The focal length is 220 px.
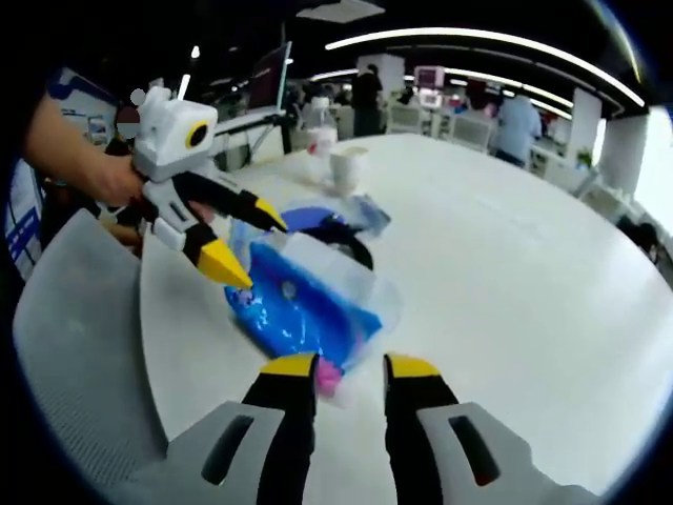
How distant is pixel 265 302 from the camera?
178mm

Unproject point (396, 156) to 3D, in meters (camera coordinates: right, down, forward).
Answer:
(0.150, -0.298, 0.610)

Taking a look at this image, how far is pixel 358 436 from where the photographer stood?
11.7 centimetres

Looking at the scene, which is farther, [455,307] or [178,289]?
[178,289]

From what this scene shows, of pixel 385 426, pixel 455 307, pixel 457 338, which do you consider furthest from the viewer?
pixel 455 307

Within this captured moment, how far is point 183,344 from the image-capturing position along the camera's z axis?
0.543 ft

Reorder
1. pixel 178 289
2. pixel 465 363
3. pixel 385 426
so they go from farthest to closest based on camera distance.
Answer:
1. pixel 178 289
2. pixel 465 363
3. pixel 385 426

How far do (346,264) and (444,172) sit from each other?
480 millimetres

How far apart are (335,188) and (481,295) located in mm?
287

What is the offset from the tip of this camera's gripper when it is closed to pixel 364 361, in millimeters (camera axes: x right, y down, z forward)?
(3, 29, 37)

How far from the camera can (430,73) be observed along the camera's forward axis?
2311mm

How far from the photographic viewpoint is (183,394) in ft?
0.42

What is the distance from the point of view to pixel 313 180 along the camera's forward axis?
0.46 meters

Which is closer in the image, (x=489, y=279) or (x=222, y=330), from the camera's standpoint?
(x=222, y=330)

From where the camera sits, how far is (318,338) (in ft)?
0.53

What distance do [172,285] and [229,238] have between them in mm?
113

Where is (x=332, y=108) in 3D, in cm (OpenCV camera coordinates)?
(-27.5, -285.2, 365.1)

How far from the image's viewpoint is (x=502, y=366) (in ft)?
0.47

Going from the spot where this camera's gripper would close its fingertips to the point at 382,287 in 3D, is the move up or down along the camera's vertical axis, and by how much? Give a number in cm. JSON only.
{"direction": "up", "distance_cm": 3.2}

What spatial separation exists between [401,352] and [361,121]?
3.74m

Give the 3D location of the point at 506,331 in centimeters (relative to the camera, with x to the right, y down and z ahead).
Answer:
(15.8, 7.6, 17.1)

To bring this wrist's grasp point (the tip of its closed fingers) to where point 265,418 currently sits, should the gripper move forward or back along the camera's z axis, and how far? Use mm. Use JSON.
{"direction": "back", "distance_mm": 71}

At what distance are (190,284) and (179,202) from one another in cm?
12.9

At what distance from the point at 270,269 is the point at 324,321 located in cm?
6.3

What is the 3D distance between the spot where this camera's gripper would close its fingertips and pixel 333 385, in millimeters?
41

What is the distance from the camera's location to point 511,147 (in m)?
1.75
